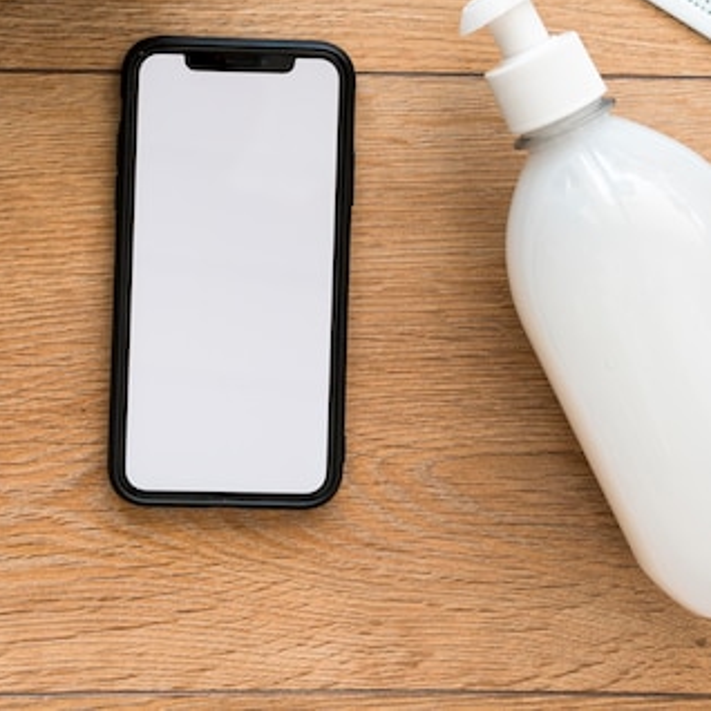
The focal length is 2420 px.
Along the viewing direction, how far away is the bottle neck?
28.0in.
The white bottle cap is how far from the camera?
27.7in.
What's the camera's distance to the smartphone?
29.7in.
Is the camera more than 20in away from the spot at (432, 68)? Return a boolean.
True
How far from the camera would you say the spot at (251, 381) is?
29.7in.
How far is the spot at (148, 325) from where the picture was taken?
29.6in.
